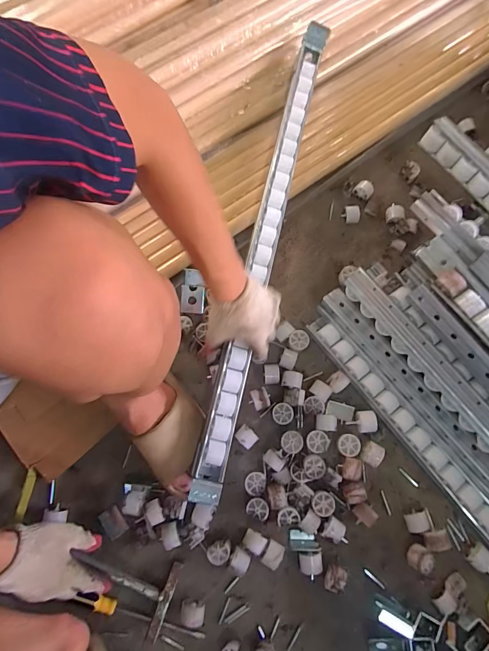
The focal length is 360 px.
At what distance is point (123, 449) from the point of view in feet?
1.983

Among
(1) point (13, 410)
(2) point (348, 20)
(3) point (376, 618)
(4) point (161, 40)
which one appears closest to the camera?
(3) point (376, 618)

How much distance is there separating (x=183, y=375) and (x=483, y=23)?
1.042m

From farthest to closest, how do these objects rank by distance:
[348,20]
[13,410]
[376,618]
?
1. [348,20]
2. [13,410]
3. [376,618]

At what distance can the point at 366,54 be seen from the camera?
78.2 cm

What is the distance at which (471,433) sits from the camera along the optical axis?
1.764 feet

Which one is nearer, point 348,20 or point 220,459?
point 220,459

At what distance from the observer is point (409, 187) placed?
73.8cm

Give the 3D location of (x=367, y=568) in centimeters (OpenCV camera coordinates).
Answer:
(19.2, 38.3, 56.4)

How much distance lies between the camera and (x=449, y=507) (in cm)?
57.7

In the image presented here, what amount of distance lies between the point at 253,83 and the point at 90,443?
2.494 ft

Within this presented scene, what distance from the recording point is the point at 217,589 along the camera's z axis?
0.549 metres

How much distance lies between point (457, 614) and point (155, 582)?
454 mm

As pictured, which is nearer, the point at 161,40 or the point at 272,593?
the point at 272,593

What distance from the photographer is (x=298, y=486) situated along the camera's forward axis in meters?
0.573

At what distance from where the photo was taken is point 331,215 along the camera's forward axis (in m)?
0.720

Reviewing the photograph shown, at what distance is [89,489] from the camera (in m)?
0.586

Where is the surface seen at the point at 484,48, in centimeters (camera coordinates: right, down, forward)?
(54.3, -62.8, 81.5)

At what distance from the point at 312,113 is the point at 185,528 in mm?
828

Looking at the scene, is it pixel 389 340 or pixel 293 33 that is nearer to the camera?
pixel 389 340

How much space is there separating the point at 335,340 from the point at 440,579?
399 mm

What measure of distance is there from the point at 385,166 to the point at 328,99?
19.3cm

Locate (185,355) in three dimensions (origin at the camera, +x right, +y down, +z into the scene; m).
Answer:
(-0.106, 0.054, 0.645)
